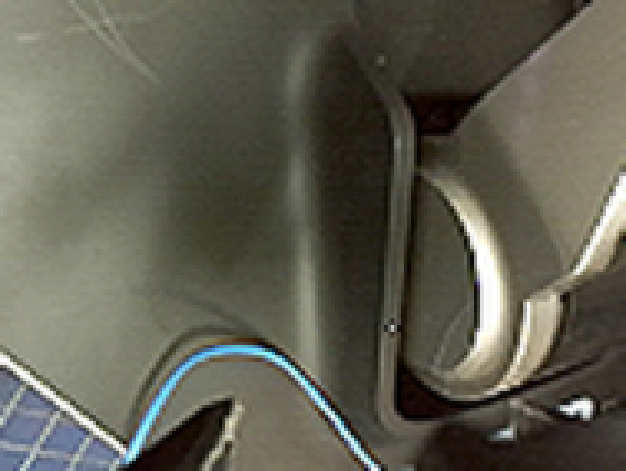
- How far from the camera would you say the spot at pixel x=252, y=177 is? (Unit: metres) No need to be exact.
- 0.21m
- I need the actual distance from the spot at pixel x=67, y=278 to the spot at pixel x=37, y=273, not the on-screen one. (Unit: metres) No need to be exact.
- 0.01m
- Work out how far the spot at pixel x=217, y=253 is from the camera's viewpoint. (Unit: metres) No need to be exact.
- 0.22m
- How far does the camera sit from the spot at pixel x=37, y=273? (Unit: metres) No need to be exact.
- 0.19m
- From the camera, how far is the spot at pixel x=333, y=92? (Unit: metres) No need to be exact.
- 0.20m
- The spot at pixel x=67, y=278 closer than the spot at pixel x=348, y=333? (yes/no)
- yes
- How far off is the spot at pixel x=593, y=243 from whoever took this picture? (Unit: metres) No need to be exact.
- 0.16m
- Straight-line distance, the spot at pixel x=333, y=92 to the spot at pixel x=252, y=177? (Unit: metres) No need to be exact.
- 0.05m
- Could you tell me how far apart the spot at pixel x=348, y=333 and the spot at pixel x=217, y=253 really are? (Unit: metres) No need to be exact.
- 0.08m
